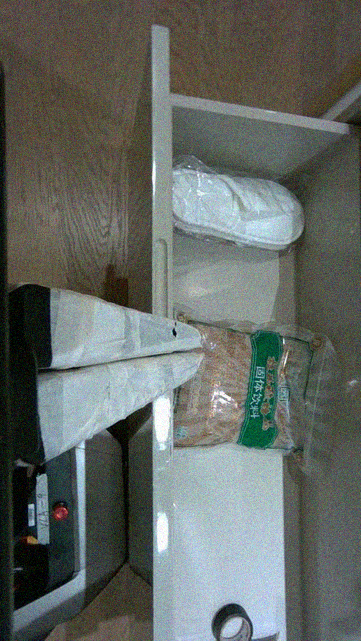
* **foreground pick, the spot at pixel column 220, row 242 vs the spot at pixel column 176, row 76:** the spot at pixel column 220, row 242
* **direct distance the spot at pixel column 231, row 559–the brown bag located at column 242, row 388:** 31.2 cm
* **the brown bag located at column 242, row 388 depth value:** 51.1 cm
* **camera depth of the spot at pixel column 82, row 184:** 89.4 cm
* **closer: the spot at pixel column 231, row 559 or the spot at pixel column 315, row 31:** the spot at pixel column 231, row 559
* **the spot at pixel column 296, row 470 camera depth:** 58.4 cm
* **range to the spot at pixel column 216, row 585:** 54.9 cm
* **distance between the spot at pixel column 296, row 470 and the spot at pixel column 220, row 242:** 43.1 cm
